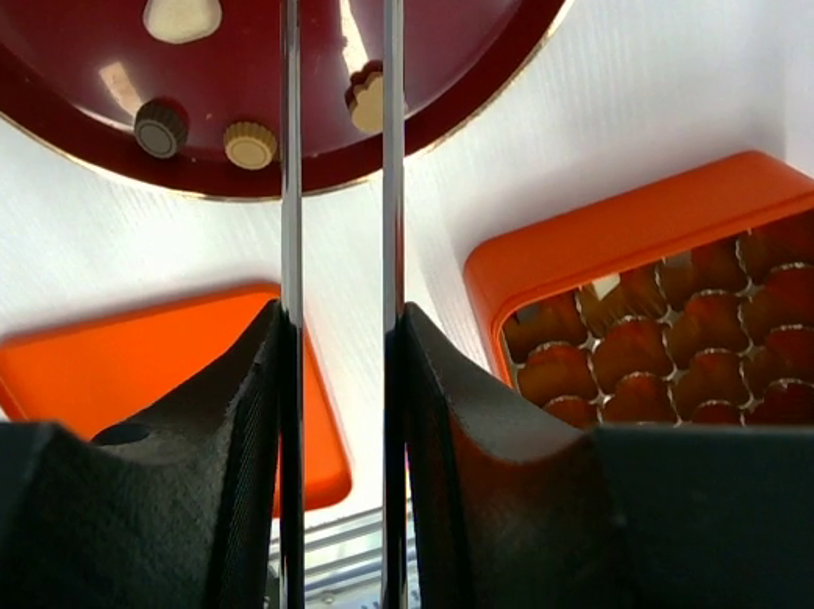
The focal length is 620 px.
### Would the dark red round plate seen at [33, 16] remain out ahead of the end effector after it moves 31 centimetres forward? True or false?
False

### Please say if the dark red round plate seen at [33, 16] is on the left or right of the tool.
left

